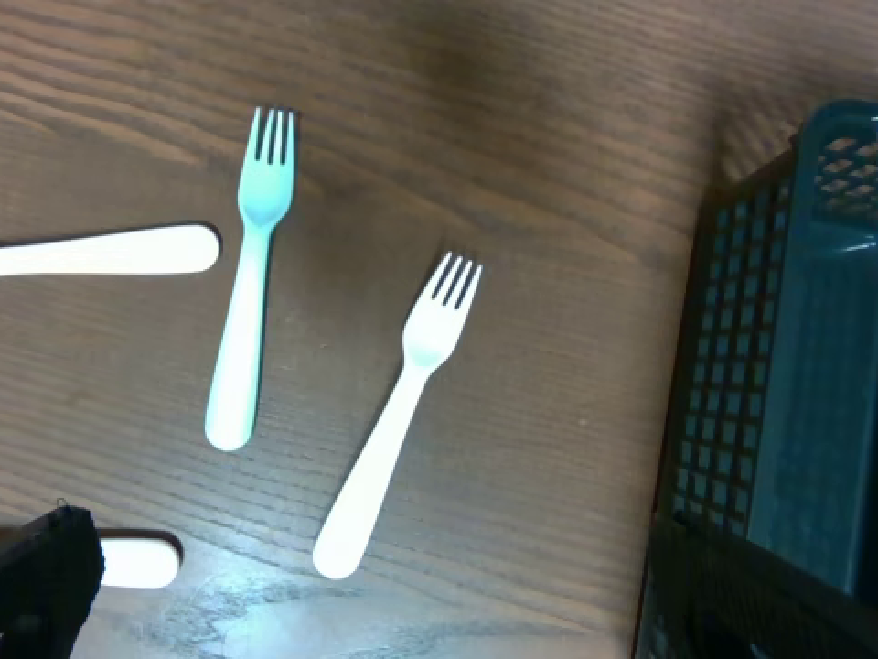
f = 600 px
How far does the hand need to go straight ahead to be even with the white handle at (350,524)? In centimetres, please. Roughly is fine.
14 centimetres along the approach axis.
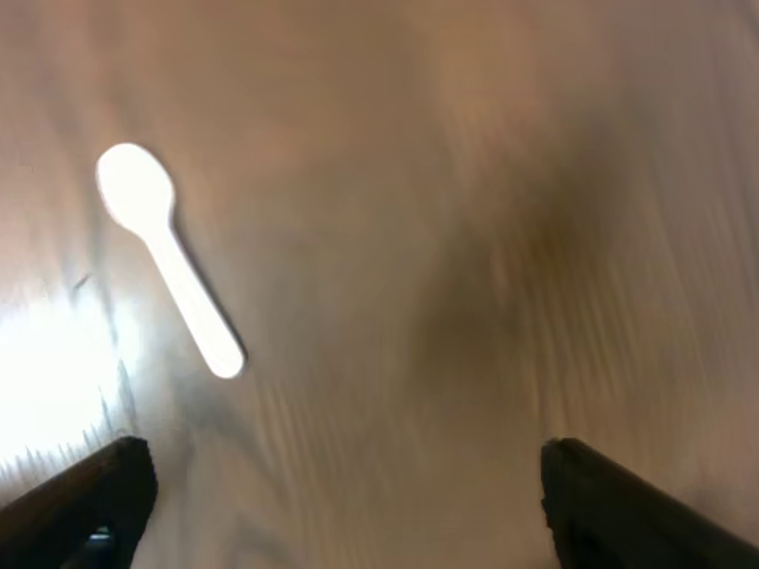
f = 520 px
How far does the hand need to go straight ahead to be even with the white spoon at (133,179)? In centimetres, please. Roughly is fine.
25 centimetres along the approach axis.
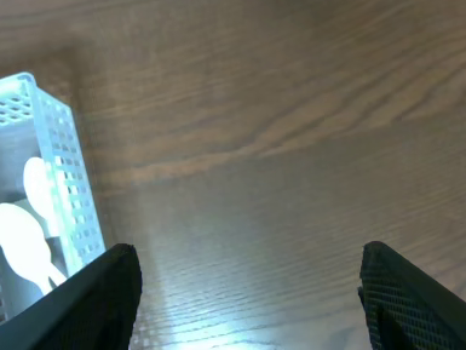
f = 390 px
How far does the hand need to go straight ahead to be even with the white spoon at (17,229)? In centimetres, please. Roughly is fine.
23 centimetres along the approach axis.
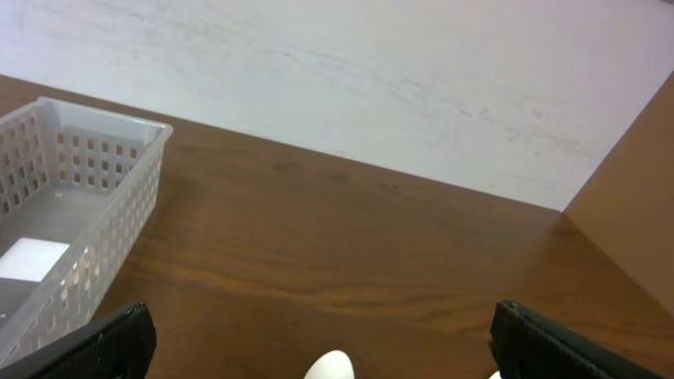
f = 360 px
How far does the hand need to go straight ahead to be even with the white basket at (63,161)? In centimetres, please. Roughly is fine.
26 centimetres along the approach axis.
